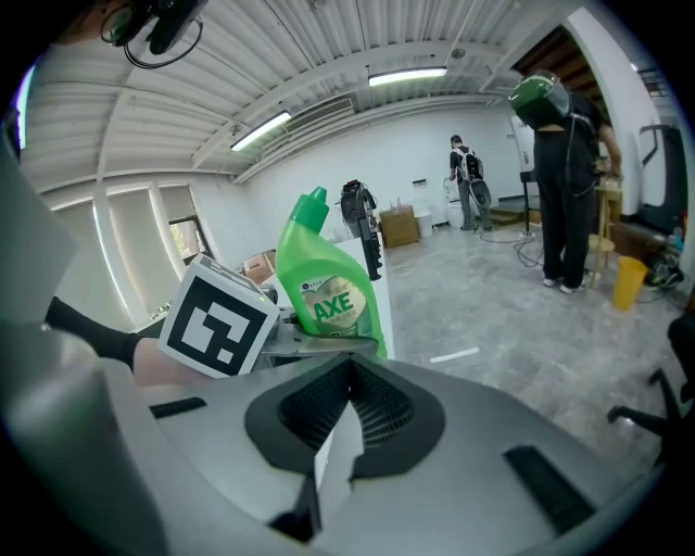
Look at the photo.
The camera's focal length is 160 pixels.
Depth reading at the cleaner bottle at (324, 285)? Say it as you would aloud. Fourteen centimetres
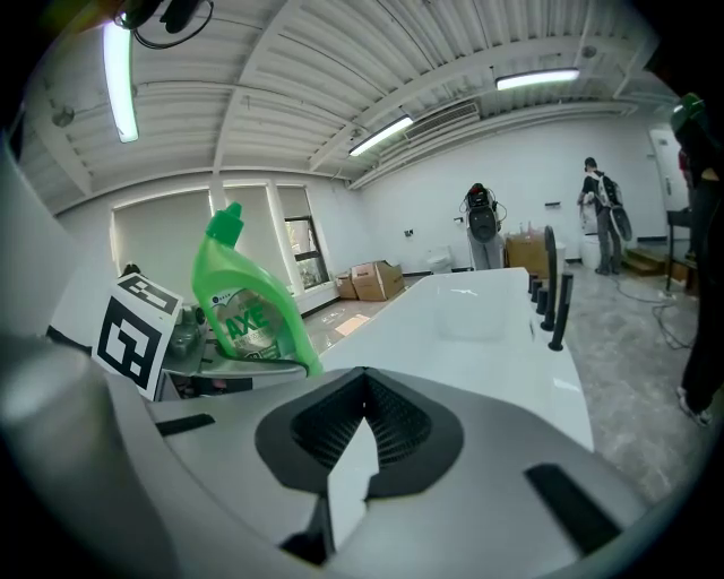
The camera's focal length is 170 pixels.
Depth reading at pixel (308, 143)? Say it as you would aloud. Two hundred twenty-three centimetres
